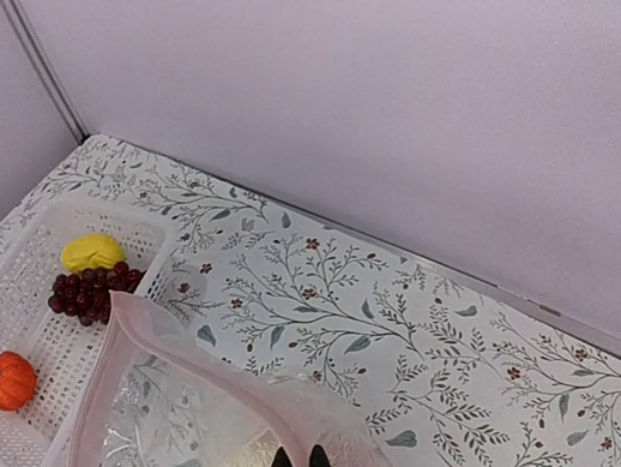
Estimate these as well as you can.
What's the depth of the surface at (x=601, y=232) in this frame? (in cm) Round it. 34
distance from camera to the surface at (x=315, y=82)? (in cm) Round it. 41
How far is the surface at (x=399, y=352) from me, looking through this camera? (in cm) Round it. 43
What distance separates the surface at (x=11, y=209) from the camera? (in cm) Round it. 74
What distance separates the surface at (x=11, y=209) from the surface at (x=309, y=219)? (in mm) 687
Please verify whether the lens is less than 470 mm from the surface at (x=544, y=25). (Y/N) Y
